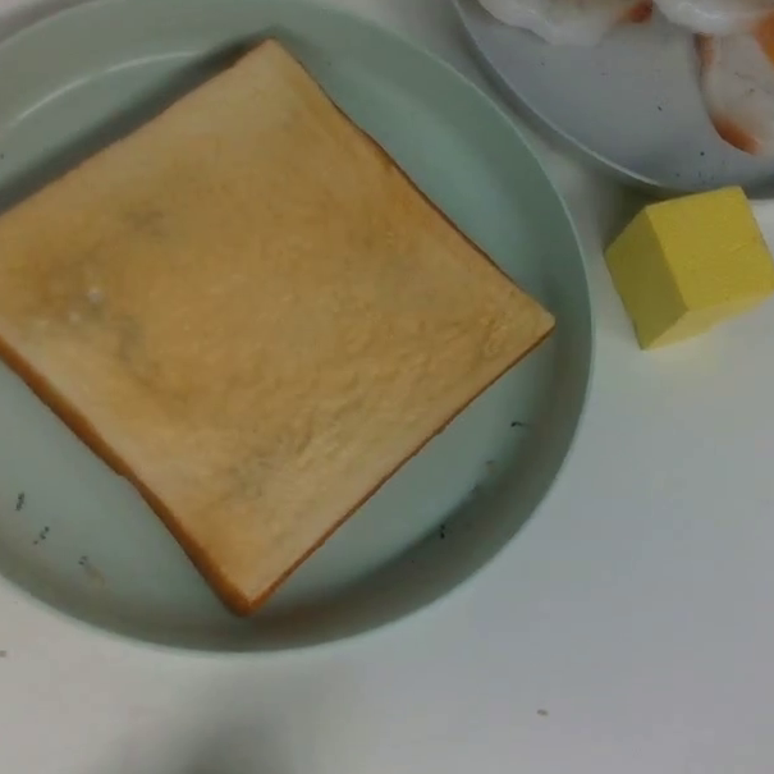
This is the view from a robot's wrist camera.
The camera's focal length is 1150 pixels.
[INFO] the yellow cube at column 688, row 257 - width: 4.6 centimeters
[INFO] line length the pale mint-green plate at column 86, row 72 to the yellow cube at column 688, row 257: 17.8 centimeters
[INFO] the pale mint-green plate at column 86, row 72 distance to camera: 32.4 centimeters
